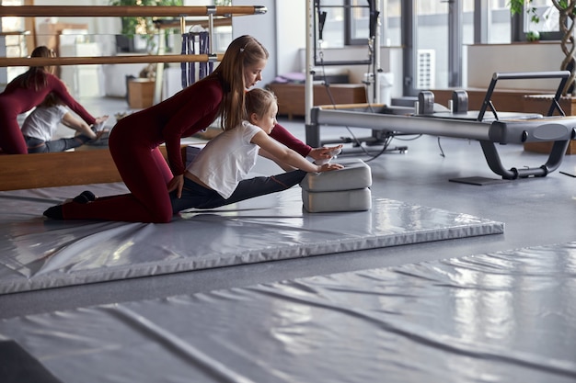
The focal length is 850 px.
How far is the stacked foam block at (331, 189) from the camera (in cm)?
391.0
